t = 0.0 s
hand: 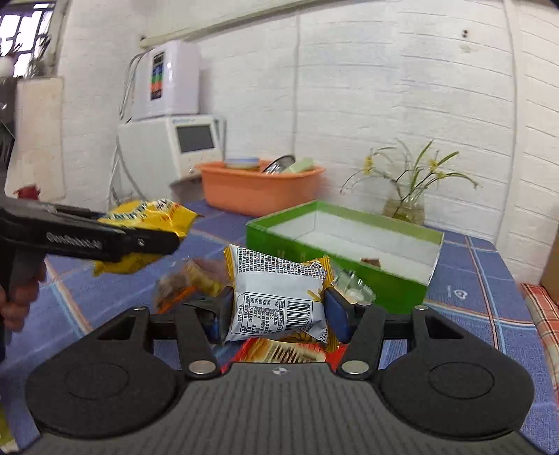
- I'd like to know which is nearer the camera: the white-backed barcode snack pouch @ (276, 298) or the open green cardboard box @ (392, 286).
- the white-backed barcode snack pouch
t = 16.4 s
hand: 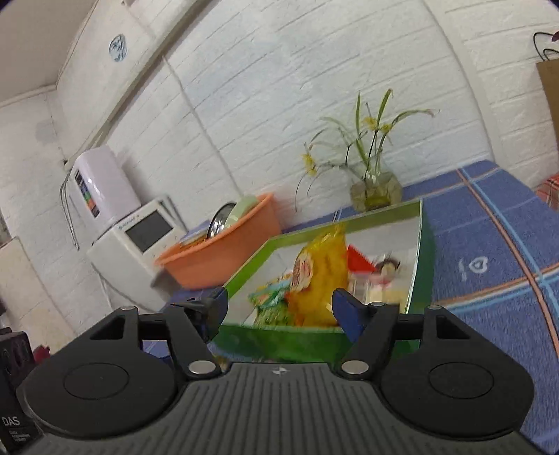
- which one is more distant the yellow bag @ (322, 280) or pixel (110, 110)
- pixel (110, 110)
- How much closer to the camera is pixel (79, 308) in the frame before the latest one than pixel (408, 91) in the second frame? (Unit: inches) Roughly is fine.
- 7 in
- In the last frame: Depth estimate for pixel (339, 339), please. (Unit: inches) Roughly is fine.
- roughly 7 in
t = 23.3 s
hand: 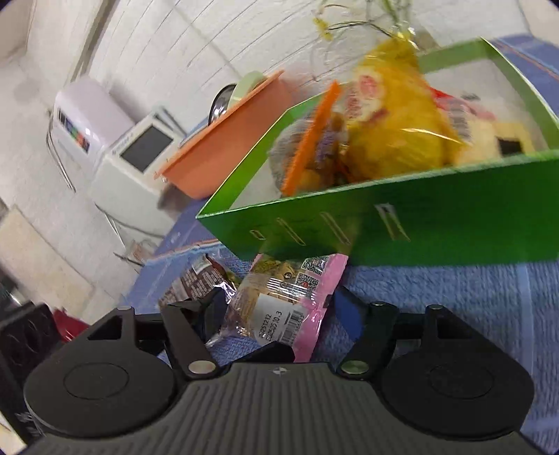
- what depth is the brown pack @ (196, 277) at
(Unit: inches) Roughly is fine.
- roughly 10 in
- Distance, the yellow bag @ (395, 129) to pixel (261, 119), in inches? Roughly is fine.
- roughly 13 in
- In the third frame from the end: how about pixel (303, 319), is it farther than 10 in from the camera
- no
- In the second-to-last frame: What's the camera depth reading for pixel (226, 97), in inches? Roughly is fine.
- roughly 25 in
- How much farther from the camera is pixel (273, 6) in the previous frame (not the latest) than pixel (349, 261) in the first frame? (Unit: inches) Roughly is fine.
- 6 in
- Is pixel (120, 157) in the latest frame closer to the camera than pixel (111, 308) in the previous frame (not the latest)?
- yes
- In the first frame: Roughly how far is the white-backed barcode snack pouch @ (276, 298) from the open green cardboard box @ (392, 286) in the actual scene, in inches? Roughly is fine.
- roughly 8 in
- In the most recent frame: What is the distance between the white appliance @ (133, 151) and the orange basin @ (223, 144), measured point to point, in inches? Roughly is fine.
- roughly 16 in
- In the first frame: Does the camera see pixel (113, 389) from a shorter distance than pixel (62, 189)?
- yes
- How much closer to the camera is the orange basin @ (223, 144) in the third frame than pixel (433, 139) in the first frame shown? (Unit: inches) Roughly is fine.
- 7 in
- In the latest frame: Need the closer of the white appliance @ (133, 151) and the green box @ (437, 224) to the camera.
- the green box
